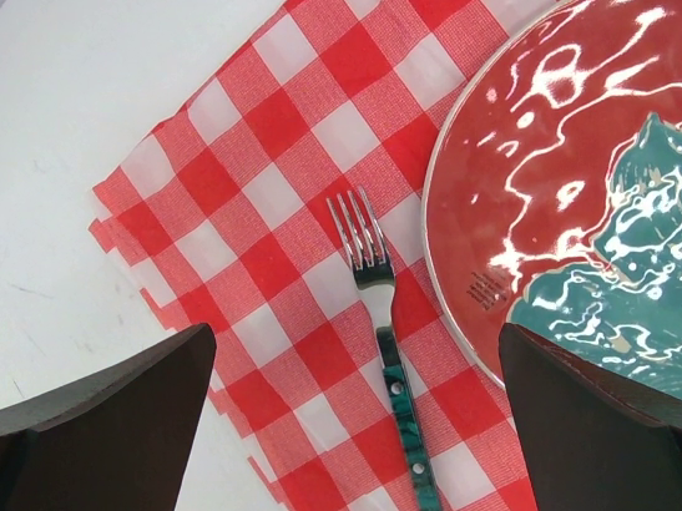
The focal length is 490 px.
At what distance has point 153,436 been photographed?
108 millimetres

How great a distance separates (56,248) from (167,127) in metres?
0.133

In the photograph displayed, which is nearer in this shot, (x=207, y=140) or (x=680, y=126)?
(x=680, y=126)

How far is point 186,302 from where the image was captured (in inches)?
12.36

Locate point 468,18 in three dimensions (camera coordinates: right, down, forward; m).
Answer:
(0.067, -0.124, 0.257)

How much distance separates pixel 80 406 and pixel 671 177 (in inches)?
9.89

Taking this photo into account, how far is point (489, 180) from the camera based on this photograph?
0.246 m

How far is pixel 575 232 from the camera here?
23.7cm

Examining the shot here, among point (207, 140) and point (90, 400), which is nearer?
point (90, 400)

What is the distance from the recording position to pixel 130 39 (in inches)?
13.26

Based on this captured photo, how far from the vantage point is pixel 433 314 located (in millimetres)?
265

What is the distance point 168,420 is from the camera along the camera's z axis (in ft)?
0.383

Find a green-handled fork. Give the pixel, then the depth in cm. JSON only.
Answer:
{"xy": [379, 303], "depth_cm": 27.4}

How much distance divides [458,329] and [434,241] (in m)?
0.046

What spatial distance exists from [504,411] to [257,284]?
0.160 metres

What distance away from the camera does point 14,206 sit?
0.374m

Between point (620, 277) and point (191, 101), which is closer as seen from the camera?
point (620, 277)

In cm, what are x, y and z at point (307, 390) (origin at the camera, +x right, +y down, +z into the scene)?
(-2.0, 8.1, 29.1)
